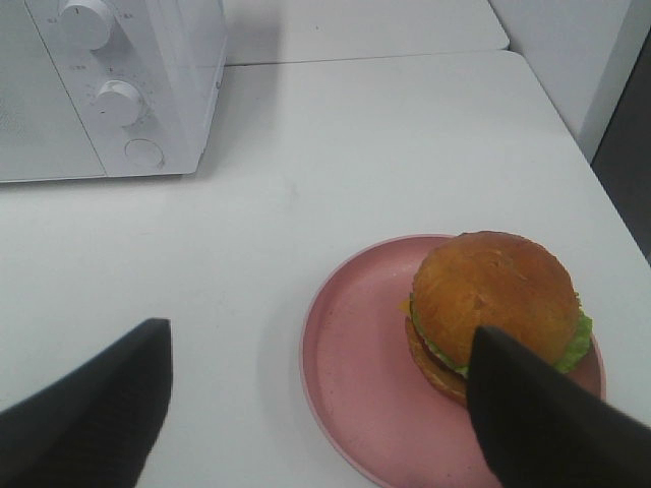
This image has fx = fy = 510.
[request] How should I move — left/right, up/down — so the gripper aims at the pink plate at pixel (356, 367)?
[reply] right: 2.7 cm / down: 16.0 cm
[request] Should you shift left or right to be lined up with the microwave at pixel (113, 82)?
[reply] left
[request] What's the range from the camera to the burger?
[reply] 30.2 cm
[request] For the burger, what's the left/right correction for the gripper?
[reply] right: 10.3 cm
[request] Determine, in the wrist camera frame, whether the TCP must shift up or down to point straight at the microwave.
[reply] up
